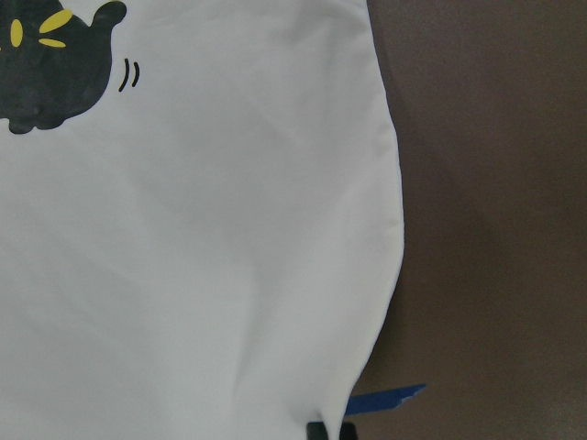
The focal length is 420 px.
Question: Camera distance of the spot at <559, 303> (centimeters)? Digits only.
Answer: 21.5

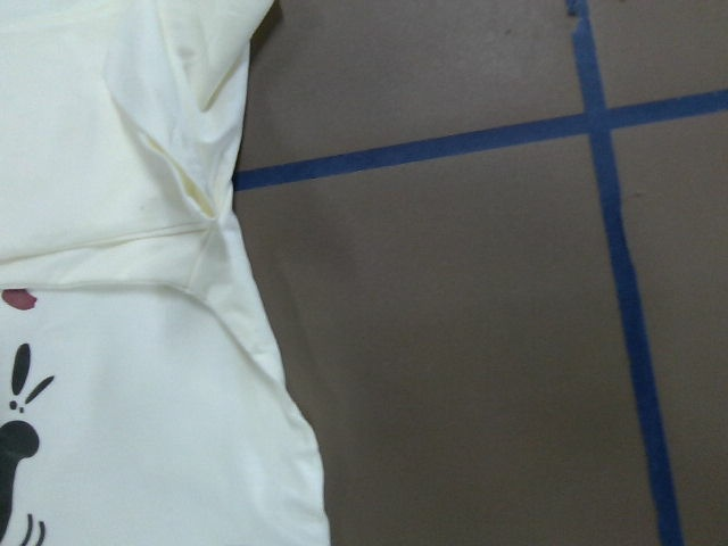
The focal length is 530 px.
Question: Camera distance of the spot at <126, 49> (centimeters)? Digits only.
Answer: 27.4

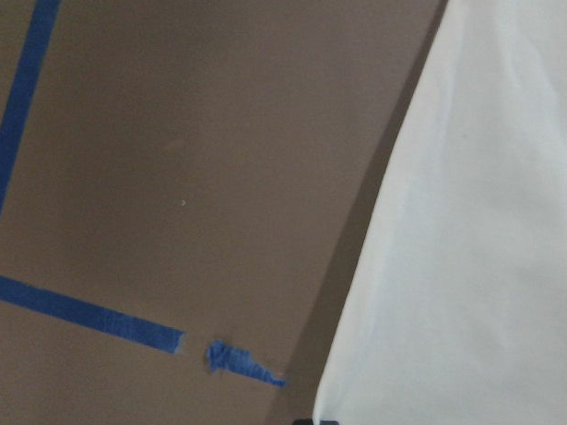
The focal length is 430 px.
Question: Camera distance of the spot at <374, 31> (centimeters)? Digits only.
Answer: 17.4

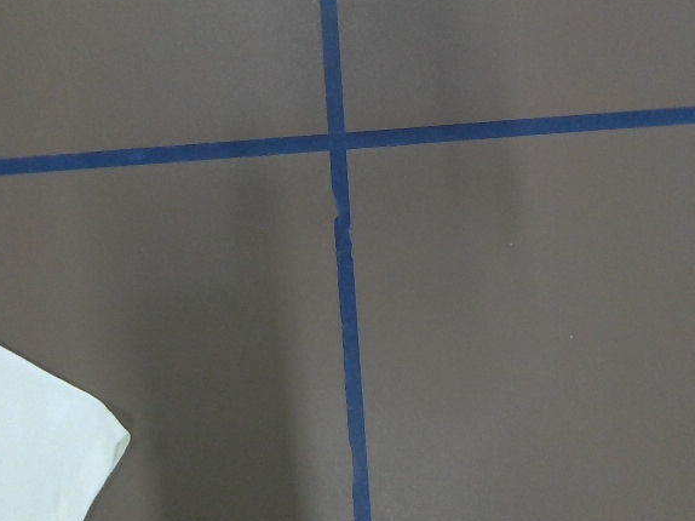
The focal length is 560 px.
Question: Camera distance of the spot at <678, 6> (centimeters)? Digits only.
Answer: 33.0

